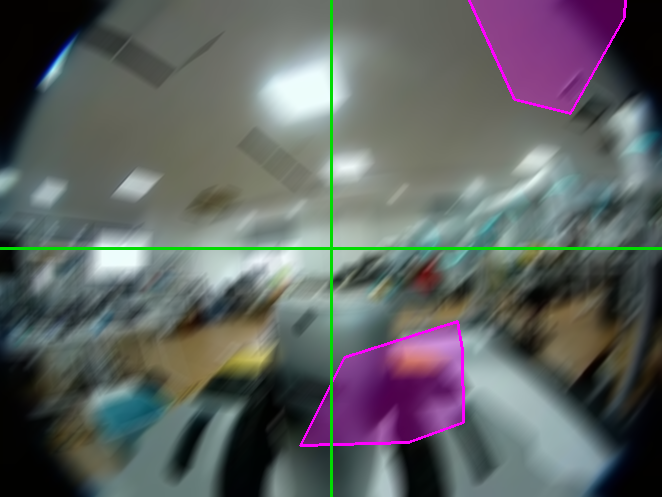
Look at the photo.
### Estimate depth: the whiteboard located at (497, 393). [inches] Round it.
11 in.

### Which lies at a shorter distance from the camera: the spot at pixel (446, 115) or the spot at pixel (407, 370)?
The spot at pixel (407, 370).

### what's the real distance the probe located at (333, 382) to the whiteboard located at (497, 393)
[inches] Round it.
18 in.

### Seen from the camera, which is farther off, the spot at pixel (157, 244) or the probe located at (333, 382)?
The spot at pixel (157, 244).

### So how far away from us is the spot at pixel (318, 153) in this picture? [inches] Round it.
111 in.

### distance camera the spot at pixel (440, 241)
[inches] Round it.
23 in.

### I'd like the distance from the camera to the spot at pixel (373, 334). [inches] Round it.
3 in.

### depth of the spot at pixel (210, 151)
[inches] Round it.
87 in.

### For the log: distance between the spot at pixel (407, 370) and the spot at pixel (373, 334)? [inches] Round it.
1 in.

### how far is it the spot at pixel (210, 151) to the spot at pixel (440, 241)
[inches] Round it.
110 in.

